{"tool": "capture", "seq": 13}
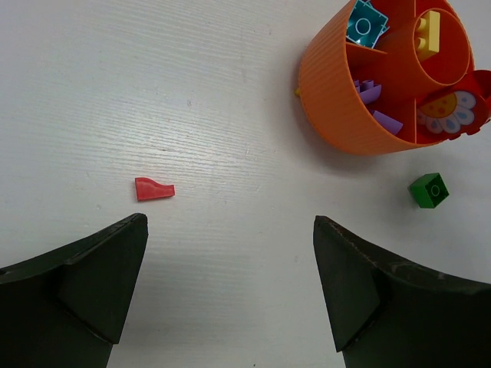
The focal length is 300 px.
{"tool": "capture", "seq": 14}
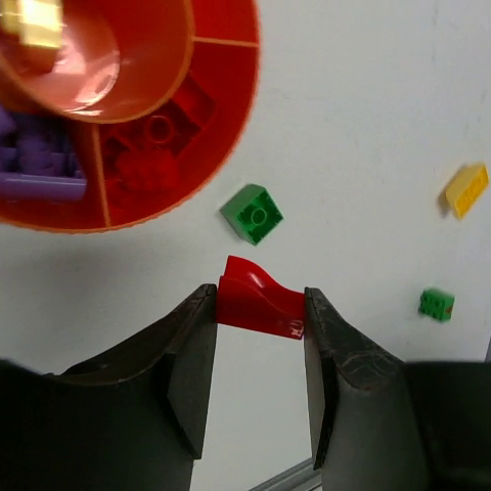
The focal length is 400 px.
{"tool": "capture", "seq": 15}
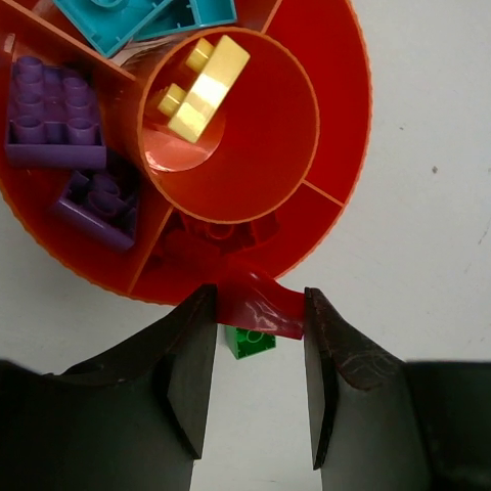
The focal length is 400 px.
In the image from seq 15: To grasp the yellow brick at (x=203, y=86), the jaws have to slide left.
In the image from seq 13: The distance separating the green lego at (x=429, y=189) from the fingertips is 31.4cm.
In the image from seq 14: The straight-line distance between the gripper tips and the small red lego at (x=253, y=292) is 1.5cm.
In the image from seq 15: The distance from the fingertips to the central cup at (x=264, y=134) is 6.8cm.
